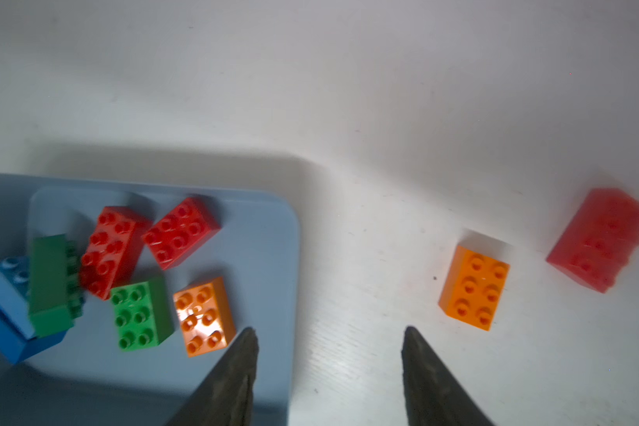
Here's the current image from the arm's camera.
[INFO] fingertip plane to the red brick near x=602, y=239: 9 centimetres
[INFO] required lateral move for the red brick near x=602, y=239: right
[INFO] the tray near x=261, y=243 lateral position vs fingertips: 6 centimetres to the left
[INFO] distance, fingertips to the orange brick near x=474, y=287: 14 centimetres
